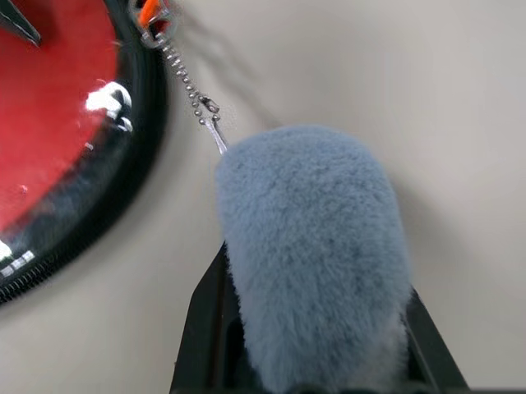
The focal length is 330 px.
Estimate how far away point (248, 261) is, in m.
0.06
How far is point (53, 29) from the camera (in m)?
0.13
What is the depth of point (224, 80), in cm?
12.5
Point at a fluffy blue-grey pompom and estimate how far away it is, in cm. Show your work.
Position in the image: (309, 217)
Endpoints: (233, 278), (404, 244)
Apparent size = √((404 - 233)² + (278 - 244)²) = 174 px
Physical size ≈ 3.4 cm
Distance from the camera = focal length · physical size / apparent size = 330 · 3.4 / 174 = 6.4 cm
